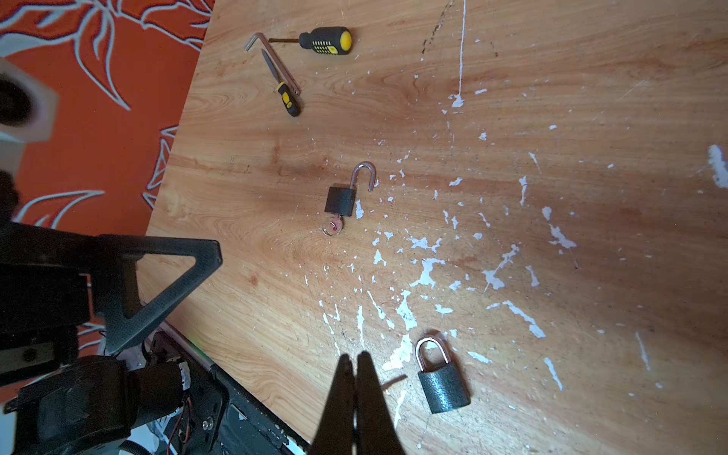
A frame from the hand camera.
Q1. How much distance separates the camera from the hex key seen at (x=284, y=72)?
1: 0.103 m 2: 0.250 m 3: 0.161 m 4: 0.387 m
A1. 4

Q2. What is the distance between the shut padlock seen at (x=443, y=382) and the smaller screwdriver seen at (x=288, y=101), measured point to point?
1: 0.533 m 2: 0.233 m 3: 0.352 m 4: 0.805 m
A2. 3

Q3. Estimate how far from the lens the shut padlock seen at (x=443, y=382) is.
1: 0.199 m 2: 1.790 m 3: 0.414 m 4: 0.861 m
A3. 1

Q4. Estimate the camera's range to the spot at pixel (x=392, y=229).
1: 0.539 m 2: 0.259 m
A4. 2

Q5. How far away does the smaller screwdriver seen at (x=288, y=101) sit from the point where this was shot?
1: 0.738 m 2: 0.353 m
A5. 2

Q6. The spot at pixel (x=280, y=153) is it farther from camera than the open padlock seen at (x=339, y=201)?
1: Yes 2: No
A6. 1

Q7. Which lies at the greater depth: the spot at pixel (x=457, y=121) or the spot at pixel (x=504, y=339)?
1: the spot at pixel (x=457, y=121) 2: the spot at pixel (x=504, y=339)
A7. 1

